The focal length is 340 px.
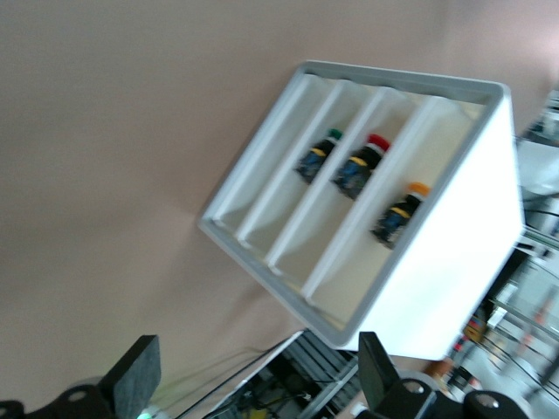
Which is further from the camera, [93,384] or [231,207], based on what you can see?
[231,207]

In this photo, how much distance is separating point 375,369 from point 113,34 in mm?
381

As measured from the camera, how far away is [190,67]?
39.9 cm

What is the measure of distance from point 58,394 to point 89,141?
367 mm

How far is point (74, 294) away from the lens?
427 millimetres

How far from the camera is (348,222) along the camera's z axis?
35.6 cm

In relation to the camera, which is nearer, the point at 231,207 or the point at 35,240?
the point at 35,240

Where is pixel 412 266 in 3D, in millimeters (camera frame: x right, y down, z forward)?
(121, 50, 314)

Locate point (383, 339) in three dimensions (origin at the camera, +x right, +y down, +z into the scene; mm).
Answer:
(103, 128, 343)

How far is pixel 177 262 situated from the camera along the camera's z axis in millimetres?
506

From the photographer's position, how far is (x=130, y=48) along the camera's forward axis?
0.35 metres

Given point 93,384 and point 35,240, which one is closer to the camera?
point 93,384

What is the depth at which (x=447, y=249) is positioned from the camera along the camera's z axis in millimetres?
354

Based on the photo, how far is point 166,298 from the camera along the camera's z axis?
522 millimetres

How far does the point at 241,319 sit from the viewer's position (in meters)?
0.66

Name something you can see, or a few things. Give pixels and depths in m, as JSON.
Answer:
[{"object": "orange-capped bottle", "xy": [397, 212], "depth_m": 0.375}]

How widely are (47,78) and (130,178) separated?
0.428 feet

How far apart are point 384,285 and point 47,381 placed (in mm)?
466
